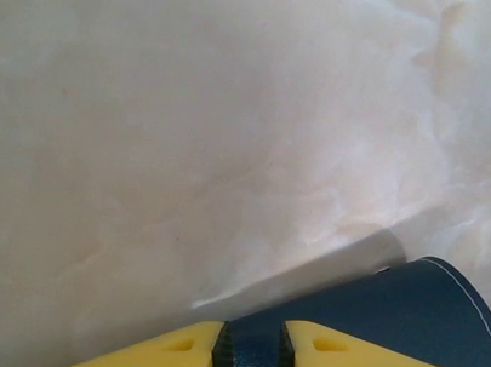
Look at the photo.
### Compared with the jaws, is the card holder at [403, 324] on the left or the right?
right

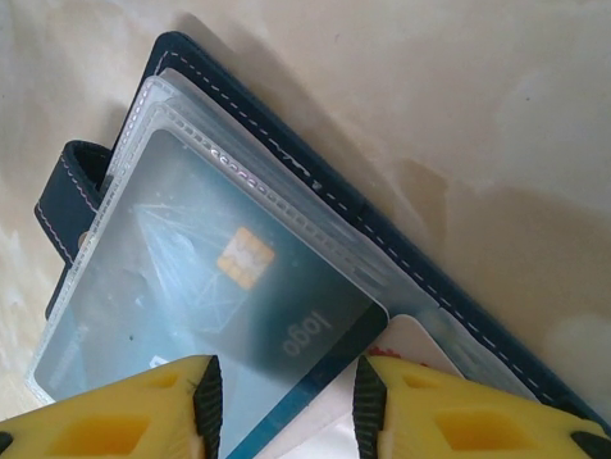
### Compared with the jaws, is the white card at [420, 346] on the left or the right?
right

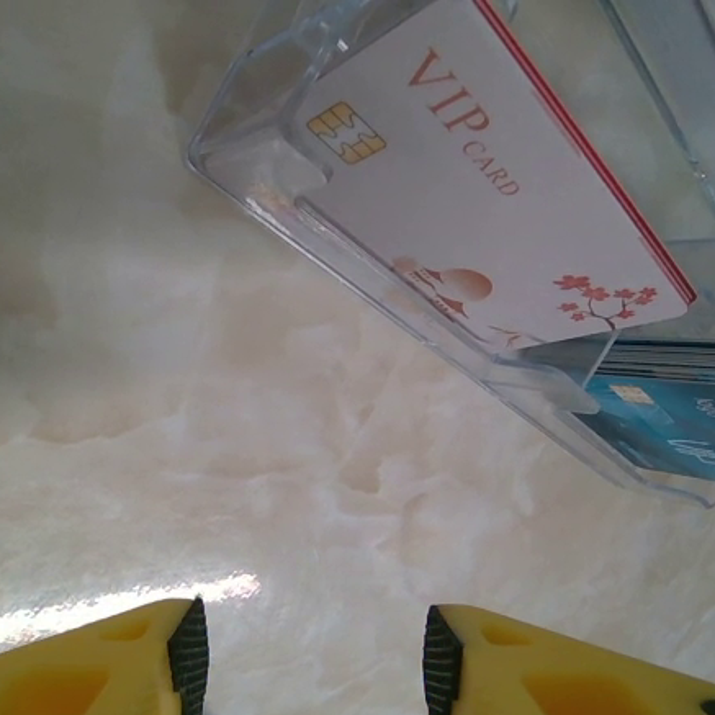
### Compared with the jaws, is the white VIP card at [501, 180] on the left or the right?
right

